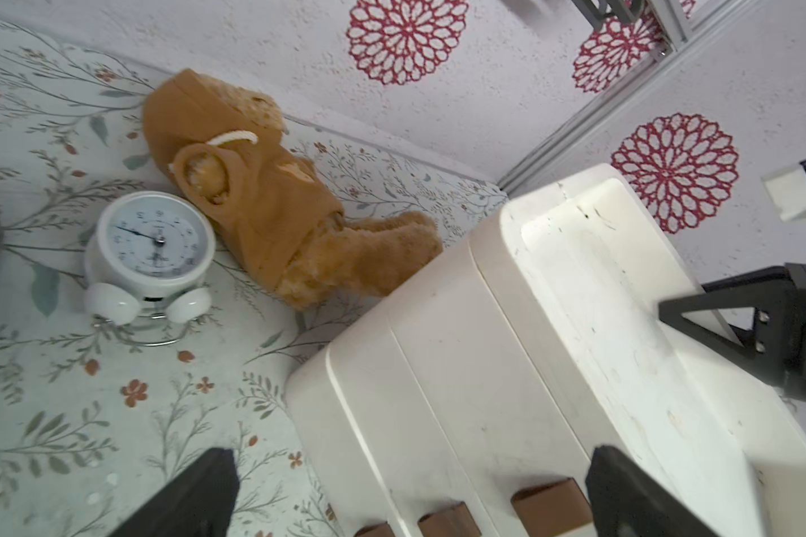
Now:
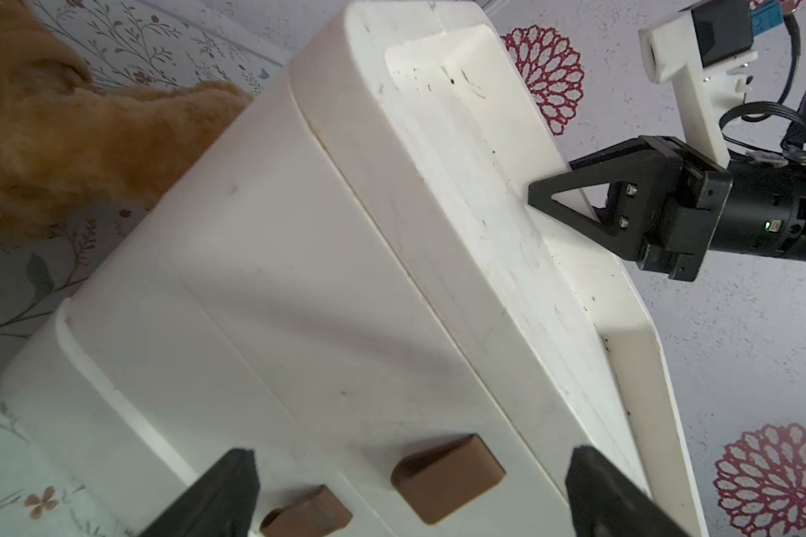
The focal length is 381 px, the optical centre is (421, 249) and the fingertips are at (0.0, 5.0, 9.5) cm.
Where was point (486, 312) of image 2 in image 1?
[576, 385]
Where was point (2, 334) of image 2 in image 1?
[285, 354]
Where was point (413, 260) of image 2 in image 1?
[531, 348]
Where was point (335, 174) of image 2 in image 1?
[488, 293]
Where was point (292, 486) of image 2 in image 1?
[441, 498]
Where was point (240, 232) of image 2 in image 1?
[435, 317]
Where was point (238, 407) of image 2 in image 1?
[415, 430]
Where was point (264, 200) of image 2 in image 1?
[448, 296]
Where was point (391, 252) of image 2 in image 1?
[518, 341]
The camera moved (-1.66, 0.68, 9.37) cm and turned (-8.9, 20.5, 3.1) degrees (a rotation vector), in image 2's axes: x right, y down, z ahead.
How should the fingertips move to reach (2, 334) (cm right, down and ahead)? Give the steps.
Match in image 1: (285, 354)
Lens distortion: small
Without the rotation = (285, 354) rotated by (8.9, -20.5, -3.1) degrees = (115, 320)
Parallax in x = 115 - 2 = 113 px
Pixels from centre = 115 - 421 = -306 px
Depth = (focal length × move right - pixels from centre × move ahead) / parallax = (381 × (-1.66) - (-306) × 9.37) / 113 = (-632.46 - (-2867.22)) / 113 = 2234.76 / 113 = 19.8 cm
Right of the camera ≈ -21.9 cm
Down from the camera ≈ 4.2 cm
Offset = (right, down, depth) - fingertips = (-21.9, 4.2, 19.8) - (0.0, 5.0, 9.5) = (-21.9, -0.8, 10.3) cm
Between the fingers? no
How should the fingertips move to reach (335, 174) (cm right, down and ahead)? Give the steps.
Match in image 1: (488, 293)
Lens distortion: small, but non-square pixels can throw off triangulation
Depth ≈ 10.2 cm
Right of the camera = (x - centre x) × depth / focal length = (335 - 421) × 10.2 / 381 = -2.3 cm
Down from the camera = (y - centre y) × depth / focal length = (174 - 249) × 10.2 / 381 = -2.0 cm
Offset = (right, down, depth) - fingertips = (-2.3, -2.0, 10.2) - (0.0, 5.0, 9.5) = (-2.3, -7.0, 0.7) cm
Between the fingers? no
